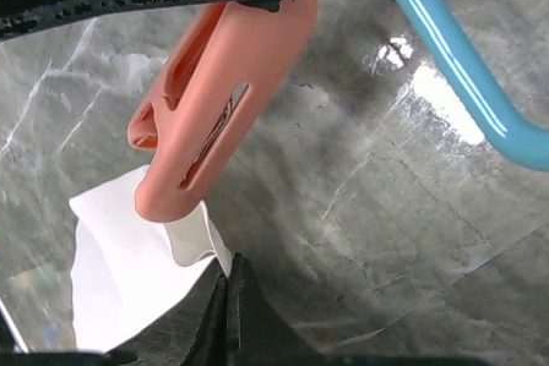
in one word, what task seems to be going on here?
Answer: hanging
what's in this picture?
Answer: an orange-pink plastic clip hangs over a piece of white material held at the corner by dark gripper tips, with a bent blue tube off to the side and a shiny grey marbled surface below.
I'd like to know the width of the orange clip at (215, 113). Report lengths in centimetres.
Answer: about 2.0 centimeters
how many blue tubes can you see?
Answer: just one
